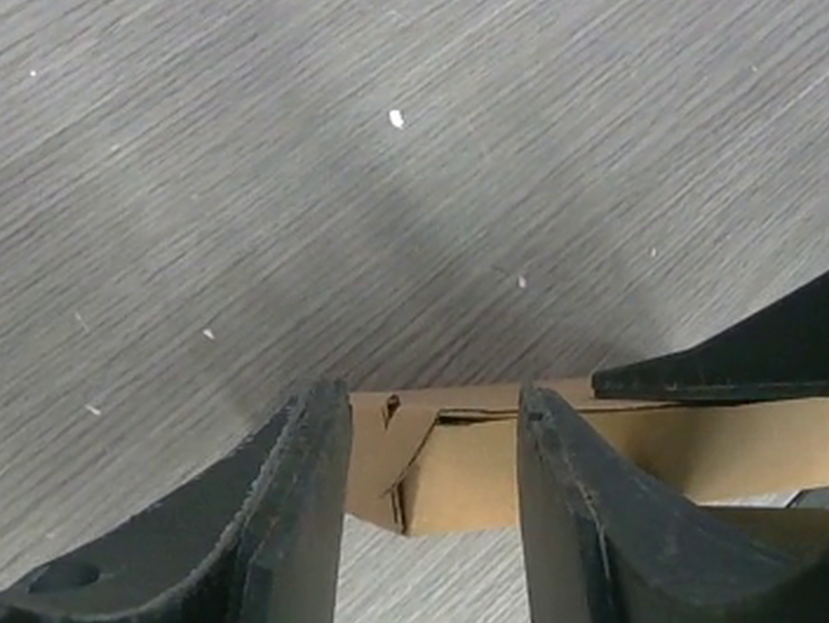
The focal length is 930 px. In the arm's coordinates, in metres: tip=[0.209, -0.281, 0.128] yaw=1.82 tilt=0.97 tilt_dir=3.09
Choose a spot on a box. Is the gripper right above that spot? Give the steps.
Box: at (435, 450)
Where the gripper would land: (272, 370)
Error right in the picture ≈ 0.012 m
Error up in the picture ≈ -0.011 m
Picture right, in the arm's axes = (cos(yaw), sin(yaw)) = (cos(1.82), sin(1.82)) = (-0.247, 0.969)
Picture up, in the arm's axes = (-sin(yaw), cos(yaw)) = (-0.969, -0.247)
Move = error right × picture right + error up × picture up = 0.012 × (-0.247, 0.969) + (-0.011) × (-0.969, -0.247) = (0.008, 0.014) m
Goal = tip + move = (0.209, -0.281) + (0.008, 0.014) = (0.217, -0.267) m
Distance to move = √(0.008² + 0.014²) = 0.016 m
Lined up (within 0.02 m)? 0.016 < 0.02, so yes
